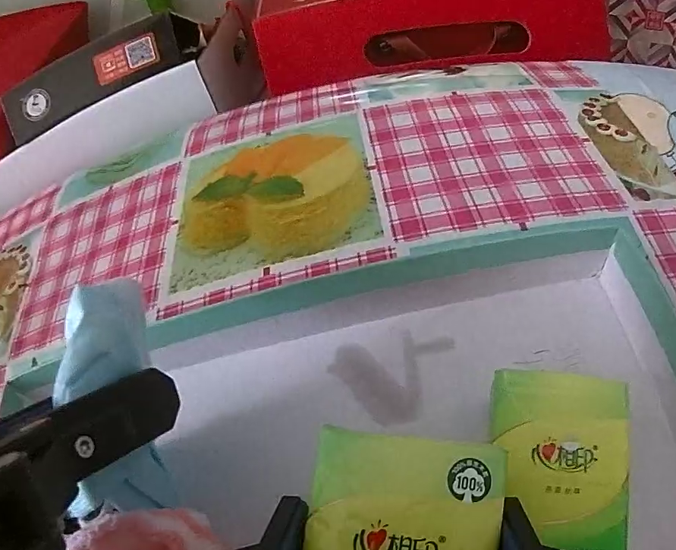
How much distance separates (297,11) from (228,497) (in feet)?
1.244

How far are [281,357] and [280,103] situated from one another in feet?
0.690

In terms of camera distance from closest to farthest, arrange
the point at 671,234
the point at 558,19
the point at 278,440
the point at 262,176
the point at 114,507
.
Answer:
the point at 114,507
the point at 278,440
the point at 671,234
the point at 262,176
the point at 558,19

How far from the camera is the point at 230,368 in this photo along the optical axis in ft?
0.628

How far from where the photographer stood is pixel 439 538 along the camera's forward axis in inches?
3.47

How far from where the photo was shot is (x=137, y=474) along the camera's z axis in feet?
0.416

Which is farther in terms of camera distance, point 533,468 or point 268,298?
point 268,298

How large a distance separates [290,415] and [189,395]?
0.049 metres

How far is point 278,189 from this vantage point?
0.854ft

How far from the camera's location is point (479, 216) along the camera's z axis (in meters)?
0.216

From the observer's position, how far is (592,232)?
0.166 m

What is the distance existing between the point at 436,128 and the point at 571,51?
23.8 centimetres

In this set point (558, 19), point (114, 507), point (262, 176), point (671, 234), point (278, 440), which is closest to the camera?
point (114, 507)

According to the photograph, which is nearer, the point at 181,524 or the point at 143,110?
the point at 181,524

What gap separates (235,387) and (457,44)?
1.170 feet

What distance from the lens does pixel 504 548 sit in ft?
0.281

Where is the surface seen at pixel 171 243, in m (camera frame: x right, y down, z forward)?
(-0.095, -0.021, 0.256)

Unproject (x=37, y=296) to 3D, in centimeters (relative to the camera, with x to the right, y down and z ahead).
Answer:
(-20.3, 0.2, 26.8)

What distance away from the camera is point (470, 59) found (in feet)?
1.270

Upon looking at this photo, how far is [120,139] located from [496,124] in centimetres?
31.6

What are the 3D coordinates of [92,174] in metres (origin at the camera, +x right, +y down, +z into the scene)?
(-0.196, -0.090, 0.334)

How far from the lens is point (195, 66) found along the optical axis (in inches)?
13.86

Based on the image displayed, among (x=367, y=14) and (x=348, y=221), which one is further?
(x=367, y=14)
